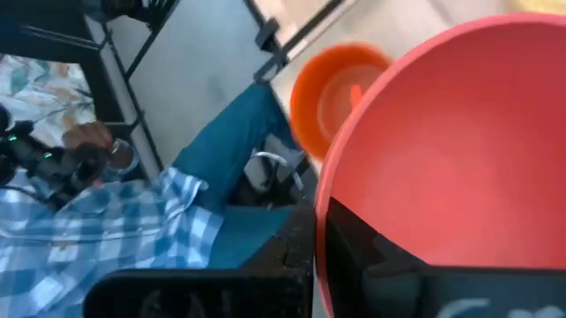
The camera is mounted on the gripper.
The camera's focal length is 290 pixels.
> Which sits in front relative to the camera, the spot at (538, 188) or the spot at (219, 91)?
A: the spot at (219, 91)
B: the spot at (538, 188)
B
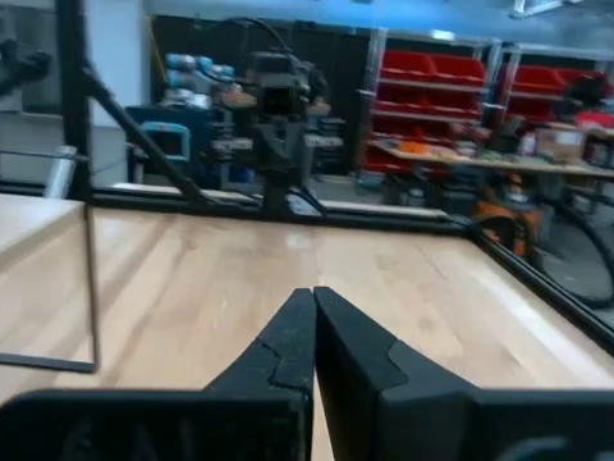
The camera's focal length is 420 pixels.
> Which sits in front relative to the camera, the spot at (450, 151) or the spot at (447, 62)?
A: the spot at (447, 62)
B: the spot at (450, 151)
B
